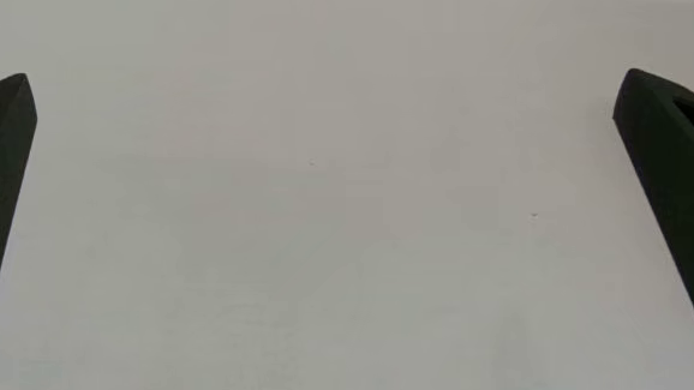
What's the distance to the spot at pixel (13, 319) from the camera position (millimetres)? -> 331 mm
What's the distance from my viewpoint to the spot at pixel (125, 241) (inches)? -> 14.6 in
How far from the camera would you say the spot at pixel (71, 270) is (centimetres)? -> 35.4 cm
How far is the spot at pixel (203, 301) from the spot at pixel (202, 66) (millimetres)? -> 179 mm
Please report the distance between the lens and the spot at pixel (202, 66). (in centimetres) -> 47.5 cm
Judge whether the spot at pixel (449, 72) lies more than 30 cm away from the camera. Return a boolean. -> true
